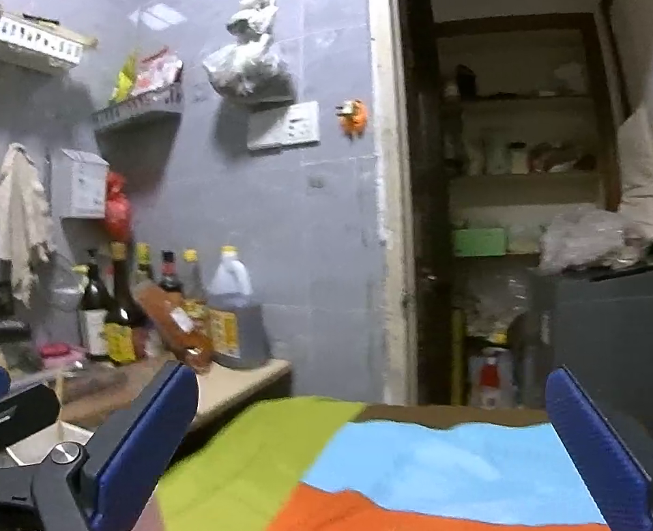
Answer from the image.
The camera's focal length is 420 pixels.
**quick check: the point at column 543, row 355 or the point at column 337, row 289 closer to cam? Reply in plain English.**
The point at column 337, row 289 is closest.

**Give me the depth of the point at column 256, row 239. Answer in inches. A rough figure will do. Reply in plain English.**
It's roughly 36 inches from the lens.

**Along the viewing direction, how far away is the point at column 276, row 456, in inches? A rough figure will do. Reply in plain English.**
Close to 18 inches.

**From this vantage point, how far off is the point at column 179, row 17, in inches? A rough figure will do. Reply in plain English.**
That's 39 inches.

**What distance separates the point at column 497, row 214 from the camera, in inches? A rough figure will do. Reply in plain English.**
Depth: 76 inches.

